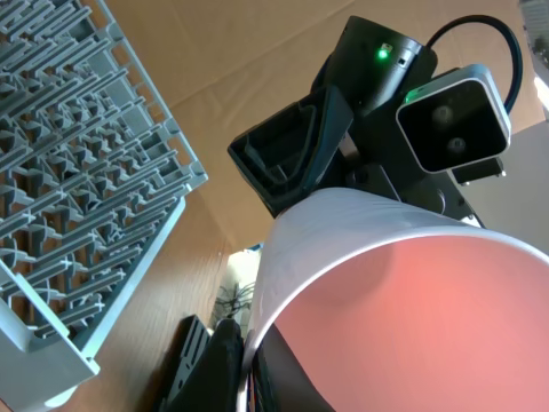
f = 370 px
Of the point at (259, 101) and the point at (130, 252), the one in front from the camera's view is the point at (130, 252).
Of the point at (219, 235) and the point at (538, 218), the one sitting further away is the point at (538, 218).
The range from the camera to the point at (228, 264) is 0.937 m.
The 3D distance between the point at (538, 218) and the point at (219, 235) comes to 3.401 m.
The range from the camera to the point at (247, 192) is 0.937 m.
The image puts the point at (391, 61) at a depth of 0.255 m.
The direct distance between the point at (259, 101) and the point at (228, 264) works out to 0.406 m.
